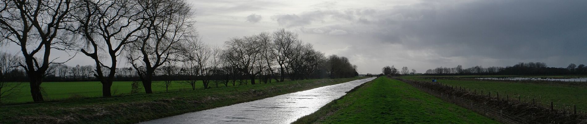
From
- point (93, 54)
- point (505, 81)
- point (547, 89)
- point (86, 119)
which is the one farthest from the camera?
point (505, 81)

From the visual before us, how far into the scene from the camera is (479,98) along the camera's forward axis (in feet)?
79.9

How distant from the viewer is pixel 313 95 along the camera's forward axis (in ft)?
119

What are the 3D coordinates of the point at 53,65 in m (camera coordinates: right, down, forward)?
(-17.13, 0.28, 22.20)

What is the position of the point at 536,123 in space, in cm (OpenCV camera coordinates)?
(1152, 293, 1477)

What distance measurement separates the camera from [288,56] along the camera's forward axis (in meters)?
69.4

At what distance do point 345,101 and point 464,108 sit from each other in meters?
8.01

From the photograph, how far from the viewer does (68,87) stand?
56406 mm

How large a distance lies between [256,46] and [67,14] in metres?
39.2

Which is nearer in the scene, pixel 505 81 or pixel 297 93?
pixel 297 93

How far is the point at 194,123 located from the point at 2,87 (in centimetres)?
1222

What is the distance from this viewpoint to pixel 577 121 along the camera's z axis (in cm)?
1285

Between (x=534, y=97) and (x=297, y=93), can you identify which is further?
(x=297, y=93)

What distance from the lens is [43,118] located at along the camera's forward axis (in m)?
13.0

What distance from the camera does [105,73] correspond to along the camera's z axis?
56.2m

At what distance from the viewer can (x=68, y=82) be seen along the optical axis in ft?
246

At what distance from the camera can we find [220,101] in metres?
25.4

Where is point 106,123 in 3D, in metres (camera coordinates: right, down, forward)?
(-8.85, 2.92, 14.74)

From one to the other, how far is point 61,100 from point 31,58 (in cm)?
286

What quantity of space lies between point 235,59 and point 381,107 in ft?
132

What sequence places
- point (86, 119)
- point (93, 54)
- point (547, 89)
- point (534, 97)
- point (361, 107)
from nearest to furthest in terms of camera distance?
point (86, 119)
point (361, 107)
point (93, 54)
point (534, 97)
point (547, 89)

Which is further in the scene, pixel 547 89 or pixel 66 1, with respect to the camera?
pixel 547 89

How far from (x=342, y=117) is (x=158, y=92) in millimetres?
23244
